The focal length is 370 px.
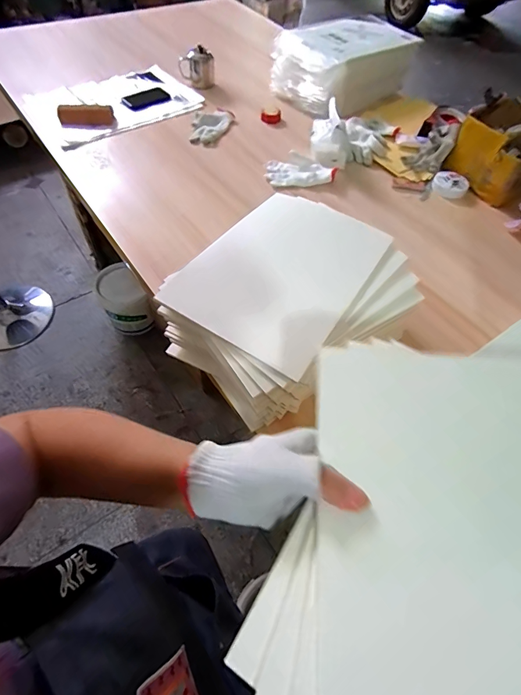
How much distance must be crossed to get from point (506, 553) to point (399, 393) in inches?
6.57

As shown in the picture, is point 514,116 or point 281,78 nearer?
point 514,116

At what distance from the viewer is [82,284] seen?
7.299ft

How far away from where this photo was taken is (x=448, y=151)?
1.209 meters

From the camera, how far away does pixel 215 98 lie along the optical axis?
1434mm

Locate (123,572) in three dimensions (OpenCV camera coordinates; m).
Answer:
(-0.109, 0.178, 0.296)

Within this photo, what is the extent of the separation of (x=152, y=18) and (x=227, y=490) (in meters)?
2.556

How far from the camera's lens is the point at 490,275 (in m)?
1.114

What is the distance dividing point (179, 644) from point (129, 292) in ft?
5.489

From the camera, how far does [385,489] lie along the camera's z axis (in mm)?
310

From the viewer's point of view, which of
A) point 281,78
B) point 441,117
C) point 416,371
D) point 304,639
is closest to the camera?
point 304,639

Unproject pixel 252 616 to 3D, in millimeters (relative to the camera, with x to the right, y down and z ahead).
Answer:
(-5, 172, 240)

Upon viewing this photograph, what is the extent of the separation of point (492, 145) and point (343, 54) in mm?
670

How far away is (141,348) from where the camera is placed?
190.1 centimetres

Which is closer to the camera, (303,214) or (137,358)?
(303,214)

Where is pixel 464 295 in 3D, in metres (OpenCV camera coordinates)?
(0.620, -0.158, 1.136)

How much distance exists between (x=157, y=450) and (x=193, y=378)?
59.99 inches

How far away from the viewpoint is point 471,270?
44.54 inches

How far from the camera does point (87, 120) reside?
1.277 meters

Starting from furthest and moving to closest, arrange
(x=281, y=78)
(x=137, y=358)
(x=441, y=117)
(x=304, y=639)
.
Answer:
(x=137, y=358), (x=281, y=78), (x=441, y=117), (x=304, y=639)

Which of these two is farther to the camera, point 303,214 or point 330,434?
point 303,214

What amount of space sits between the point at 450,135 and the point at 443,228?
0.344m

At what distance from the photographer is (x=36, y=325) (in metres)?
1.883
